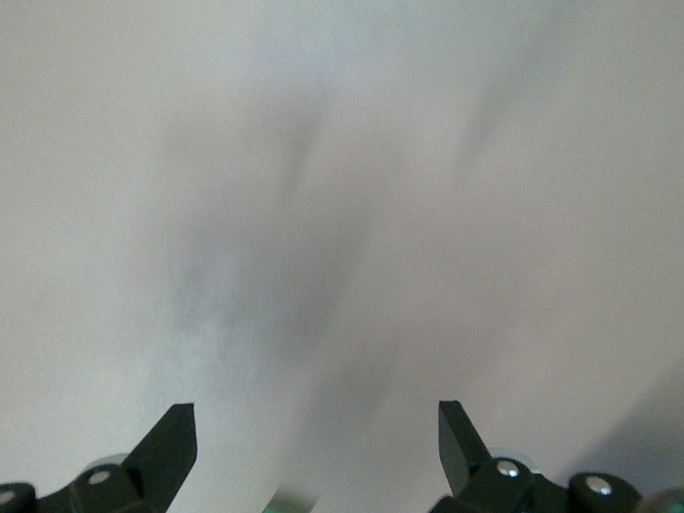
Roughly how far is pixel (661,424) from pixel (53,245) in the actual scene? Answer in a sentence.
The distance is about 47.7 cm.
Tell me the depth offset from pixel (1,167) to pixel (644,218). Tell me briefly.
Estimated 4.1 cm.
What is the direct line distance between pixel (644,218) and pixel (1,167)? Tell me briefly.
Straight line: 39.5 cm.
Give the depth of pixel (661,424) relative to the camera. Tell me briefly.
Somewhere near 34.5 cm.
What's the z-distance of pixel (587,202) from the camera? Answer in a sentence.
It's about 26.4 cm away.
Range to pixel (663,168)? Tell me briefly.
Approximately 25.9 cm.
